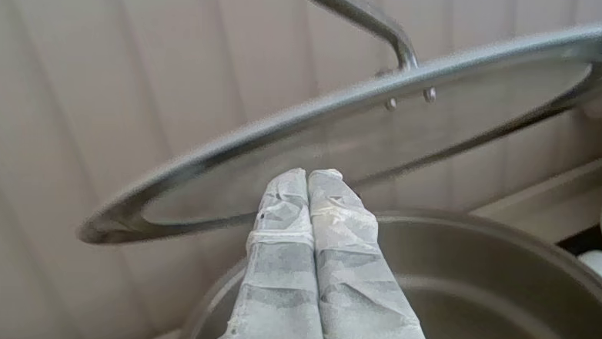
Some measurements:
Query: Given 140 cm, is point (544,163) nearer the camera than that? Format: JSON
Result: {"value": true}
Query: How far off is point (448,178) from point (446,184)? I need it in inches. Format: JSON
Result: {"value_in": 0.3}
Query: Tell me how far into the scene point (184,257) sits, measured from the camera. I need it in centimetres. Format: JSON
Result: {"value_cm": 50.0}
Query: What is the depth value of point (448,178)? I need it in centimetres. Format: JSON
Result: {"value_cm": 57.5}
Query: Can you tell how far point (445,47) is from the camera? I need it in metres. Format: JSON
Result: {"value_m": 0.508}
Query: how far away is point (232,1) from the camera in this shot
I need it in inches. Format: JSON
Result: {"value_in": 16.5}
